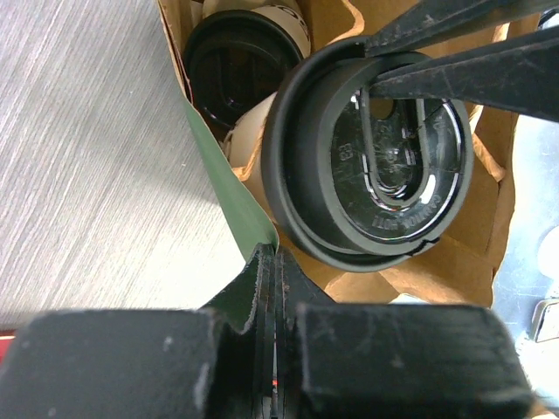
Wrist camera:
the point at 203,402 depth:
30 mm
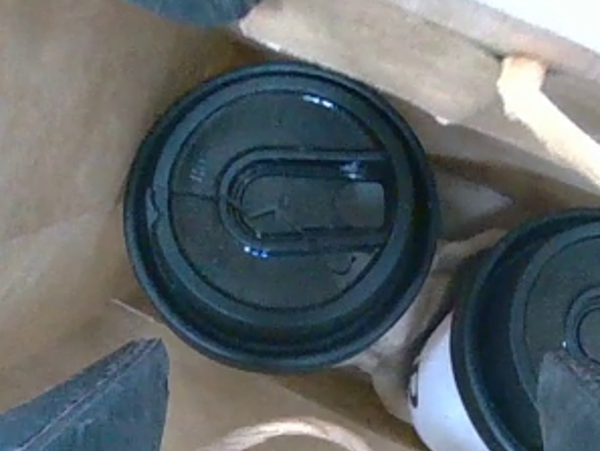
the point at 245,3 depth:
92 mm
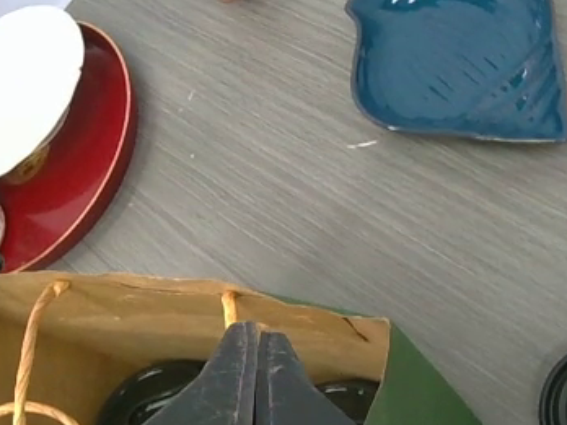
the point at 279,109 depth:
567 mm
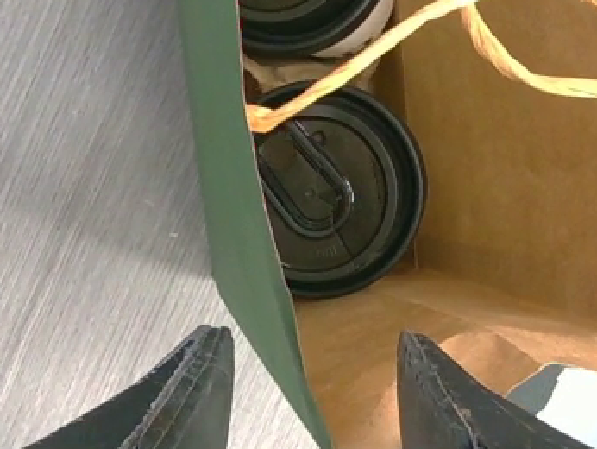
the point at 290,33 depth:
275 mm
